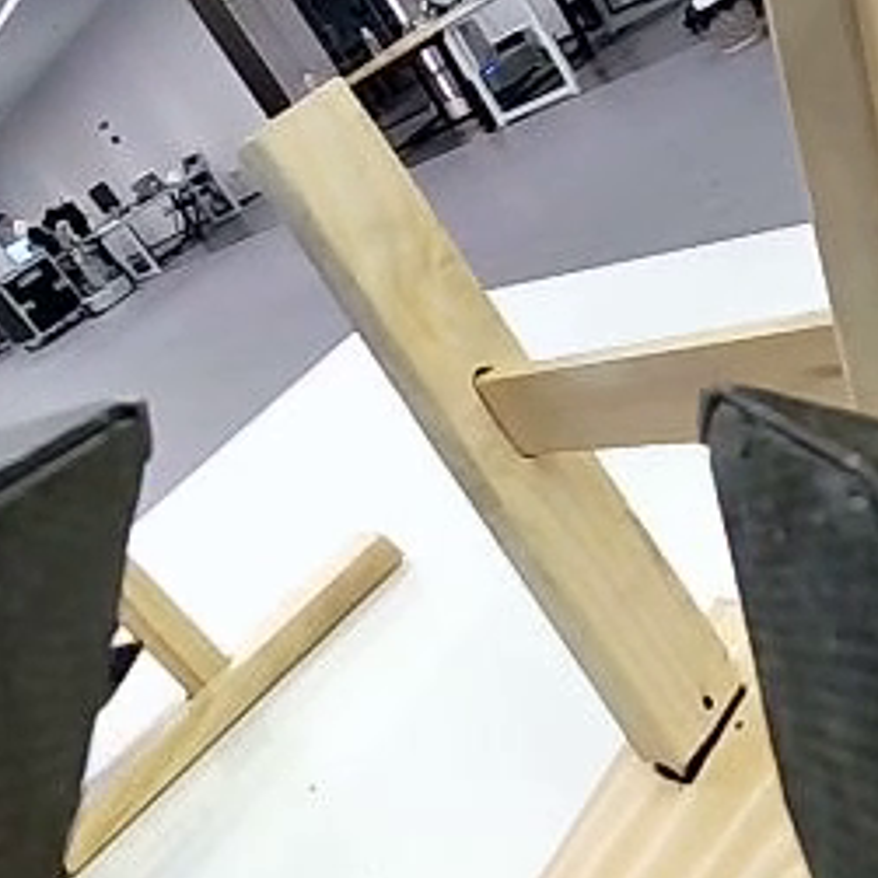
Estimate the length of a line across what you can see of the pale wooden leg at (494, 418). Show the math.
True size: about 22.8 cm
Endpoints: (291, 109), (708, 743)
Apparent size = sqrt((708 - 291)^2 + (743 - 109)^2) = 759 px
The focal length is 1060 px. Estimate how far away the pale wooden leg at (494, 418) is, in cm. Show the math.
Depth = focal length * true size / apparent size = 1060 * 22.8 / 759 = 31.8 cm
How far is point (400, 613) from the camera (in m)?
0.527
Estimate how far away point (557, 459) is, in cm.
31.3
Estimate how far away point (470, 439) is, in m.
0.300
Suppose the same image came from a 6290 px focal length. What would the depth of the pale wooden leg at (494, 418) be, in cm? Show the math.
Depth = focal length * true size / apparent size = 6290 * 22.8 / 759 = 188.9 cm
